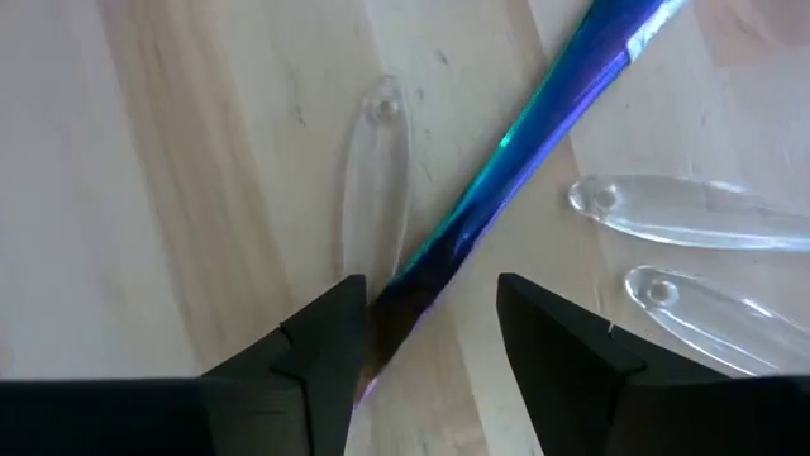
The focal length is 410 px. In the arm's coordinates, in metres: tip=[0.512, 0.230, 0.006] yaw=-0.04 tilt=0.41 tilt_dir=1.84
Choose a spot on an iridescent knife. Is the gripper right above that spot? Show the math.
Iridescent knife: at (623, 23)
Going straight down, the gripper lands at: (444, 294)
Offset right in the image ≈ 0.049 m
Offset up in the image ≈ 0.074 m
Image right, in the arm's axes = (cos(yaw), sin(yaw)) = (cos(-0.04), sin(-0.04)) = (0.999, -0.040)
Image up, in the arm's axes = (-sin(yaw), cos(yaw)) = (0.040, 0.999)
Move = offset right * image right + offset up * image up = 0.049 * (0.999, -0.040) + 0.074 * (0.040, 0.999) = (0.052, 0.072) m
Goal = tip + move = (0.512, 0.230) + (0.052, 0.072) = (0.564, 0.302) m
Length of the move = sqrt(0.052^2 + 0.072^2) = 0.089 m
Lined up (within 0.02 m)? 0.089 >= 0.02, so no
